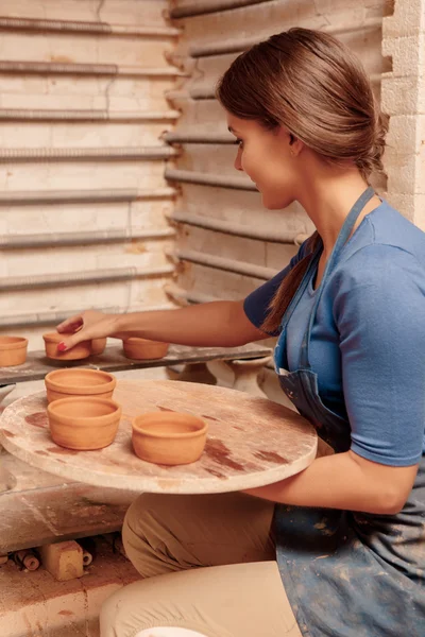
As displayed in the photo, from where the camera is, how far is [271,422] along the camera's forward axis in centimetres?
202

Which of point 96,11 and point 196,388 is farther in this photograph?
point 96,11

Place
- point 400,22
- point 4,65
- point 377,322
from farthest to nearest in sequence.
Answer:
point 4,65 → point 400,22 → point 377,322

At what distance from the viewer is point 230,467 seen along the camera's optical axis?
1.71 m

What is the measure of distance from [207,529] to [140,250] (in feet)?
10.2

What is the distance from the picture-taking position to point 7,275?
4656 millimetres

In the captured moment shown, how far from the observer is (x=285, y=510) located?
6.51 feet

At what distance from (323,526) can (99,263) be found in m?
3.23

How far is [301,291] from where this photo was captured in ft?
6.70

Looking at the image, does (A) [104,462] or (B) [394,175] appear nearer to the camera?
(A) [104,462]

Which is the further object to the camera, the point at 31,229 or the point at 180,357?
the point at 31,229

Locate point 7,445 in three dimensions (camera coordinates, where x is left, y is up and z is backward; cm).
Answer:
(45, -28, -181)

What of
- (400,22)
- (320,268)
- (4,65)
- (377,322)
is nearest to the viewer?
(377,322)

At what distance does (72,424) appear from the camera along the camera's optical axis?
1736mm

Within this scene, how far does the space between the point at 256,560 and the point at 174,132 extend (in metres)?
3.31

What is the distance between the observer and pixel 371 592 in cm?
179

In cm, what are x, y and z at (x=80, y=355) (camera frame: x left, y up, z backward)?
(50, -14, -312)

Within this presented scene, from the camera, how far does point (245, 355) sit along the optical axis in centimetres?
357

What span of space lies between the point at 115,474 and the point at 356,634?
646mm

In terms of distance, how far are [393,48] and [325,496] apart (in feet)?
6.55

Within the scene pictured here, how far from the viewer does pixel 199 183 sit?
4.73 metres

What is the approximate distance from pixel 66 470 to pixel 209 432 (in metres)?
0.40

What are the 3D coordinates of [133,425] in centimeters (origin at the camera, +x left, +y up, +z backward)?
(17, -23, -176)
